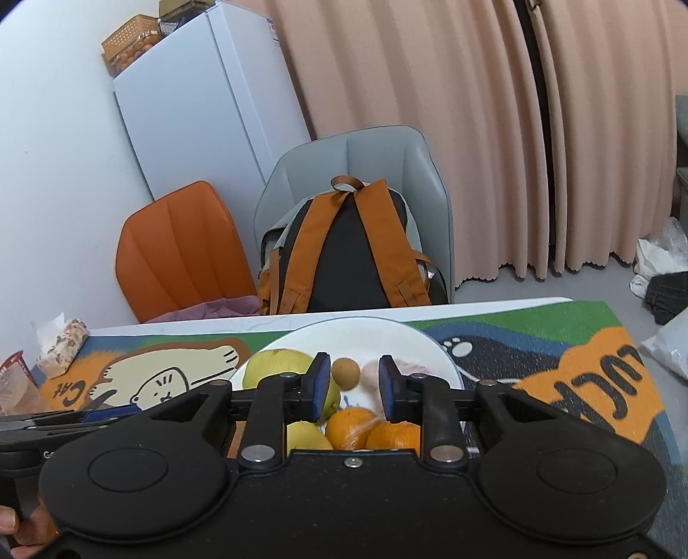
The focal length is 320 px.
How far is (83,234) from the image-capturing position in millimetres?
749

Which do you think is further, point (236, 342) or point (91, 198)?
point (91, 198)

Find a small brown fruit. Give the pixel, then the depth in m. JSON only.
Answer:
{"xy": [345, 373], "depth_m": 0.261}

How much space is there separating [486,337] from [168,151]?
1.105 m

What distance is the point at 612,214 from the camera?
3.723ft

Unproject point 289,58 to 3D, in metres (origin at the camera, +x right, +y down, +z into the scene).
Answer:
(-0.267, -0.935, 1.075)

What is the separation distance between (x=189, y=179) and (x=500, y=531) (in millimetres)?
1156

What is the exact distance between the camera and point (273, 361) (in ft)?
0.778

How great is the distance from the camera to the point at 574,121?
0.952 m

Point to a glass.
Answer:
[16,387]

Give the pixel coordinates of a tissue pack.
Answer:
(59,344)

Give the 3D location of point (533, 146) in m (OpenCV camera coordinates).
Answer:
(0.735, -0.559, 1.074)

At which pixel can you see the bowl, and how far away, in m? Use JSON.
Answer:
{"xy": [430, 344], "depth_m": 0.248}

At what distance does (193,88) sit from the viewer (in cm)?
77.8

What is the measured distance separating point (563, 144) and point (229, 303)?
141.7 cm

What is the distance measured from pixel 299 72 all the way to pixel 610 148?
1385 millimetres

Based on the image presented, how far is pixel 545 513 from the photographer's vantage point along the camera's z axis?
0.035 meters

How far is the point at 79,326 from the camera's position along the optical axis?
0.518m

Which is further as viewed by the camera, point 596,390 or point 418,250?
point 418,250

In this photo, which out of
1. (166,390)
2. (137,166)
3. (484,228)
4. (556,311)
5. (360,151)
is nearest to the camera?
(556,311)

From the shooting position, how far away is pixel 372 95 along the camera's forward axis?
1.138 metres
